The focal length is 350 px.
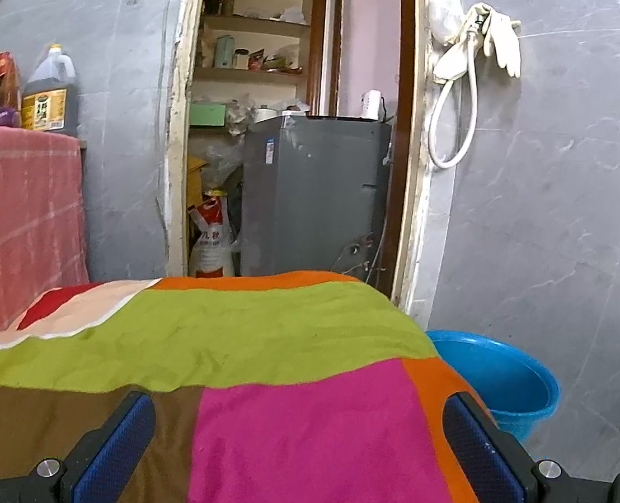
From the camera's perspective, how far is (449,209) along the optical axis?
3.483 ft

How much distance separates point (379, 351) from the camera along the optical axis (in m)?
0.299

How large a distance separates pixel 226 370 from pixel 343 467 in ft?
0.451

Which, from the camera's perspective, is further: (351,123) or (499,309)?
(351,123)

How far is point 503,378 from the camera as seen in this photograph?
0.515 m

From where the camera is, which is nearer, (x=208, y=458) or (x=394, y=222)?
(x=208, y=458)

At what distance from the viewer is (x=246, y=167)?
157.1cm

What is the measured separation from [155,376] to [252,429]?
97mm

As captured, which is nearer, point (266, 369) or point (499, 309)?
point (266, 369)

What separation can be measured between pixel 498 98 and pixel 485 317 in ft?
2.123

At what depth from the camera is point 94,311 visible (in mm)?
339

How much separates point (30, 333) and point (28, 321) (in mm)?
50

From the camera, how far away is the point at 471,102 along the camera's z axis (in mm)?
856

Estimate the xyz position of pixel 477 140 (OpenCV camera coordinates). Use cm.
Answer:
(50.9, -35.5, 92.9)

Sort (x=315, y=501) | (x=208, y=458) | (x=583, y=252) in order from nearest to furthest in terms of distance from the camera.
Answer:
1. (x=315, y=501)
2. (x=208, y=458)
3. (x=583, y=252)

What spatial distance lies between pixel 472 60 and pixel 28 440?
1.132 metres

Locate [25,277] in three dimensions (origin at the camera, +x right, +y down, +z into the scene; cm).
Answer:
(-39.8, 2.1, 35.9)

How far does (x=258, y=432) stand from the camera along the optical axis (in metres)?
0.201

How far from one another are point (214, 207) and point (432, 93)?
1.176 meters

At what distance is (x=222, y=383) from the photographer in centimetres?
25.2

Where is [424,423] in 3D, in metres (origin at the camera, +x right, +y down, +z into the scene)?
(0.085, 0.123, 0.217)

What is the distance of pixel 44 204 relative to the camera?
0.432 meters

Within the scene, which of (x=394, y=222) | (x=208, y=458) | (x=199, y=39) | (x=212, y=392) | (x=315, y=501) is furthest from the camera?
(x=199, y=39)
